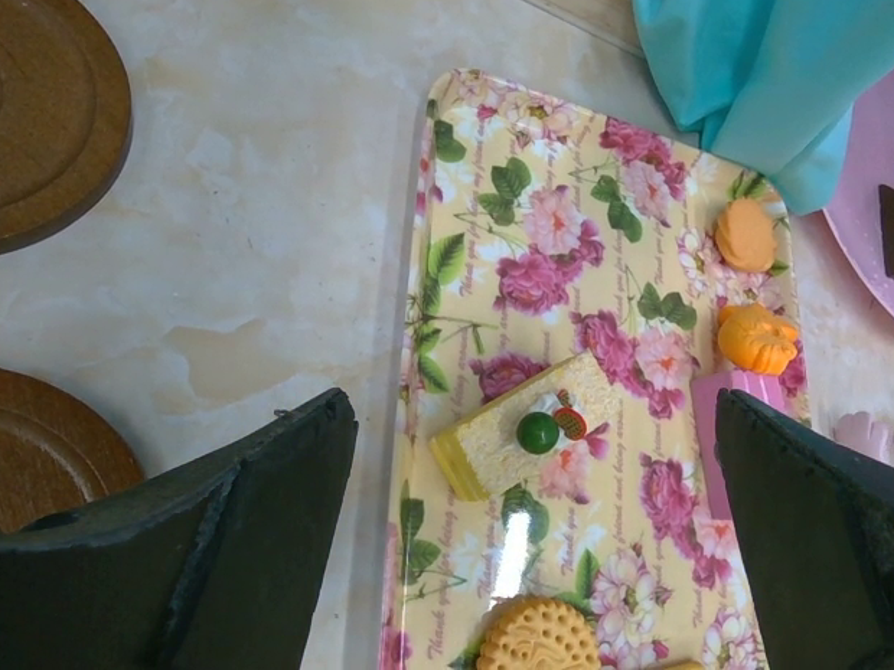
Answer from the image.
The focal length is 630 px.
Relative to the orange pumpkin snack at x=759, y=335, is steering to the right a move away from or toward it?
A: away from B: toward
B
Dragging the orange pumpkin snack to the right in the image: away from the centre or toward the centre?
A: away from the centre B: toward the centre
A
